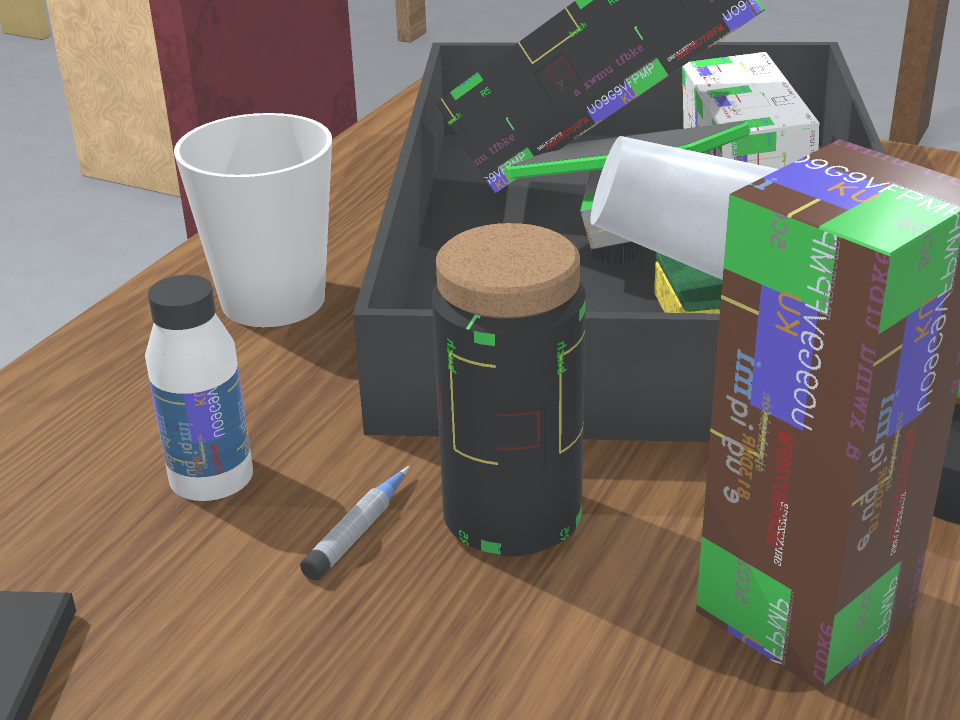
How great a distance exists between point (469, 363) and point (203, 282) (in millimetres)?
149

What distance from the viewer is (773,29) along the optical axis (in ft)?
11.878

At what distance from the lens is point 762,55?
0.958 m

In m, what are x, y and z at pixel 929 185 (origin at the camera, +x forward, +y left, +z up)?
(0.493, -0.164, 0.064)

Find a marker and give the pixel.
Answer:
(350, 528)

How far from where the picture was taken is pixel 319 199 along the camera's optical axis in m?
0.792

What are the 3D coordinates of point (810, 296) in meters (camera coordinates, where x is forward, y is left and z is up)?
(0.484, -0.118, 0.023)

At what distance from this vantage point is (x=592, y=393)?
2.301ft

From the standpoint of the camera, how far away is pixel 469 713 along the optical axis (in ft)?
1.834

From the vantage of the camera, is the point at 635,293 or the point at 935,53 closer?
the point at 635,293

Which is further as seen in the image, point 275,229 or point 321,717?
point 275,229

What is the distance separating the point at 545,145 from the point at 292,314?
0.672ft

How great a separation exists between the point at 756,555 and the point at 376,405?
23.7 cm

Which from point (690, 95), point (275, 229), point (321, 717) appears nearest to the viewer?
point (321, 717)

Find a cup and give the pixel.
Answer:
[261, 212]

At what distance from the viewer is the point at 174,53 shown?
1.967 metres

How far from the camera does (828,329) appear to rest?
19.03 inches

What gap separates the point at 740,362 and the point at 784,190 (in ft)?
0.230

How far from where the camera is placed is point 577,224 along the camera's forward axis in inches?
36.22
